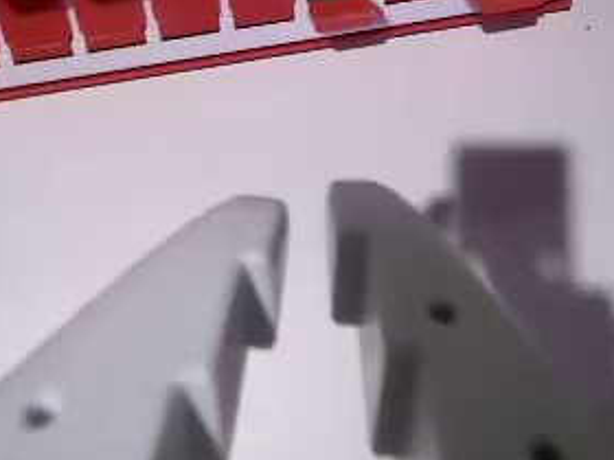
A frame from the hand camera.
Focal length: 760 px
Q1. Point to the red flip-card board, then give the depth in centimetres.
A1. (194,64), 31.6cm

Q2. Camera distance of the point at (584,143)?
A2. Approx. 32.0cm.

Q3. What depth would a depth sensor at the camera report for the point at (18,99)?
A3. Approx. 31.7cm.

